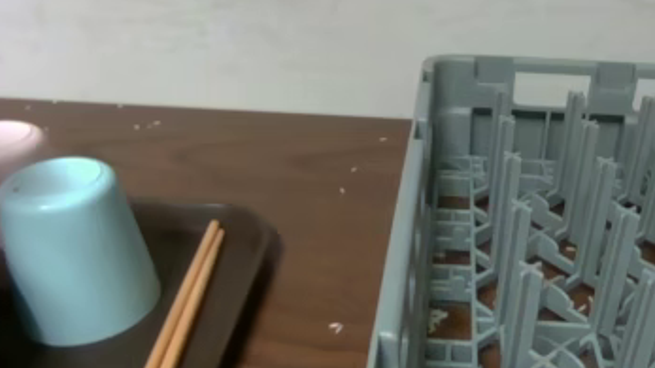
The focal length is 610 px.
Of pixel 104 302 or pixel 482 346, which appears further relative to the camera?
pixel 104 302

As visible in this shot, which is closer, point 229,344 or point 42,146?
point 229,344

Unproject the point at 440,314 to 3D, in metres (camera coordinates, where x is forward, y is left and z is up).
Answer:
(0.342, -0.065, -0.074)

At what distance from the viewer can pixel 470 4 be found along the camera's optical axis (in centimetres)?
54.6

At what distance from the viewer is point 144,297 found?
1.213ft

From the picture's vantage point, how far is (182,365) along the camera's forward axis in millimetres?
327

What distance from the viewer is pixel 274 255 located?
0.415 m

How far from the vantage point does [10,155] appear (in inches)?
14.88

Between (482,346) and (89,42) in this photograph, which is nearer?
(482,346)

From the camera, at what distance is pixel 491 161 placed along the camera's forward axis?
47.0 centimetres

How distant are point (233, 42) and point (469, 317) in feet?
1.263

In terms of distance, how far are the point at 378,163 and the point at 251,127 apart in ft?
0.473

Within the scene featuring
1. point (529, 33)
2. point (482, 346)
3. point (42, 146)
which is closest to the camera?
point (482, 346)

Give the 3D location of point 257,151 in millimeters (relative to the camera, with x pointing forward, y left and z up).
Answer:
(555, 58, 28)

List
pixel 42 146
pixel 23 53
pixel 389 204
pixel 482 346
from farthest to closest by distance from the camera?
pixel 23 53 → pixel 389 204 → pixel 42 146 → pixel 482 346

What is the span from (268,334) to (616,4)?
16.22 inches

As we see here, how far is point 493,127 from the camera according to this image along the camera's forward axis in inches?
18.73

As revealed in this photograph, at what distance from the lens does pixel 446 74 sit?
46.2 cm

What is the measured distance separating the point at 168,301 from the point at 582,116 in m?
0.317

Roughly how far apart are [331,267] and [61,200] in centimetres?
15.9

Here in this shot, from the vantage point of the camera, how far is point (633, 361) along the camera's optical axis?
0.824 feet

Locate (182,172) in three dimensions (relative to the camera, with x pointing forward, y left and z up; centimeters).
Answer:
(52.9, 11.6, 0.9)

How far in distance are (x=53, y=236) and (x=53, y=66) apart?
39.3cm
